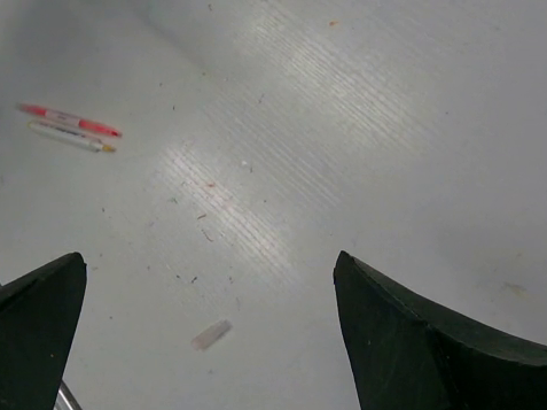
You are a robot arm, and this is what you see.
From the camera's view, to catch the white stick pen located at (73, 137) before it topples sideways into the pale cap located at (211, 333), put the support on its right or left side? right
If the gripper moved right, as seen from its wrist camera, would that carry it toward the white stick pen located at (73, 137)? no
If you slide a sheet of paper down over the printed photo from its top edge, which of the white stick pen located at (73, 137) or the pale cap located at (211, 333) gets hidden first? the white stick pen
